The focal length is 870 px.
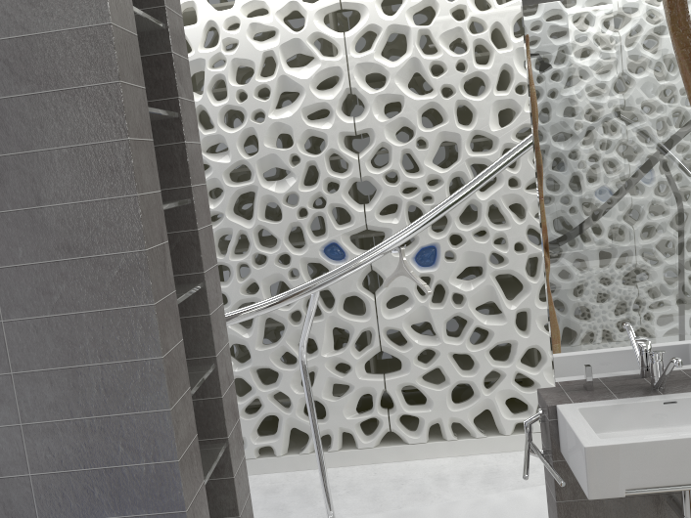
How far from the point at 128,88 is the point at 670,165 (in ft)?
5.38

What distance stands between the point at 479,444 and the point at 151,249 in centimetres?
347

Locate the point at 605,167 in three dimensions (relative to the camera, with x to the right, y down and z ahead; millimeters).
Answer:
(798, -280, 2709)

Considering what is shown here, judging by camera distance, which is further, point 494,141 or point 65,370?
point 494,141

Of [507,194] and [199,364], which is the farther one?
[507,194]

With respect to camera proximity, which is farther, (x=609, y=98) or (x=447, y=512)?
(x=447, y=512)

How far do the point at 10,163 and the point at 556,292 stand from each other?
1.66 metres

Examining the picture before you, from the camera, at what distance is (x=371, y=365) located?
539 cm

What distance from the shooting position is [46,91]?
204cm

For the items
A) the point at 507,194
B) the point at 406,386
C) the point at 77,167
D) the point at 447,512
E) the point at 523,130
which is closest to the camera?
the point at 77,167

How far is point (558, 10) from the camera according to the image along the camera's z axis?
266 centimetres

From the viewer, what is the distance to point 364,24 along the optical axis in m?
4.89

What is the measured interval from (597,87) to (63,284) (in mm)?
1671

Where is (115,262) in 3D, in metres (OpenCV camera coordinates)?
(-0.56, 0.01, 2.08)

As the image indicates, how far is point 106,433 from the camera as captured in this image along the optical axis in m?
2.14

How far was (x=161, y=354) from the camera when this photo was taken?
211cm

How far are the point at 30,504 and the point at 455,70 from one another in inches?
138

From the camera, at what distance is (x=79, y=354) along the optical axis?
2.12 metres

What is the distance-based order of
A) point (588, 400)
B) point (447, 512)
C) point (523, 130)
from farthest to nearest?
1. point (523, 130)
2. point (447, 512)
3. point (588, 400)

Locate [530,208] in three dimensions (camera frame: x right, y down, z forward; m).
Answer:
(1.05, -0.28, 4.97)

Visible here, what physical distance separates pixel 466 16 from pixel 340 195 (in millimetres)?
1214

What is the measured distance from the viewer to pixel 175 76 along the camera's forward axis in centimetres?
260

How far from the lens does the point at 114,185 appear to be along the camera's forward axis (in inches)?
81.2
